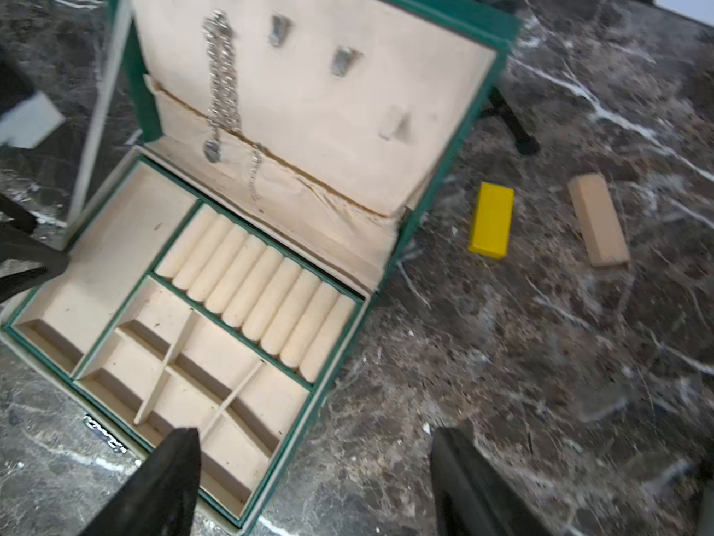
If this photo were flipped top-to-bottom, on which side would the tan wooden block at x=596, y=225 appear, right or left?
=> Right.
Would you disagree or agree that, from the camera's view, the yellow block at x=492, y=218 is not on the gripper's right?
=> Disagree.
